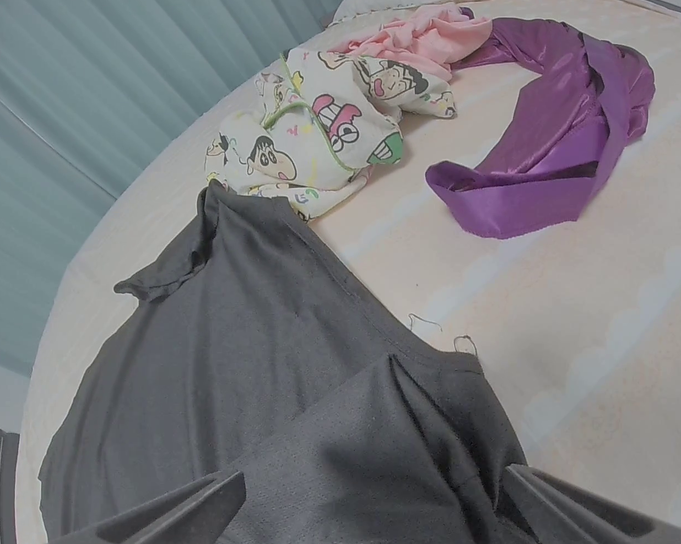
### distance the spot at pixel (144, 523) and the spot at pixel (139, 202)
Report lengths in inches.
34.0 inches.

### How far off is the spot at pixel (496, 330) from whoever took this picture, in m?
0.125 metres.

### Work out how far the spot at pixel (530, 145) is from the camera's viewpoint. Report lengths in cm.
16.2 centimetres.

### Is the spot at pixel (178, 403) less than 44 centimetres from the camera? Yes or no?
Yes.

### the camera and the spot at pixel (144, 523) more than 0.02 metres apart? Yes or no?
Yes.

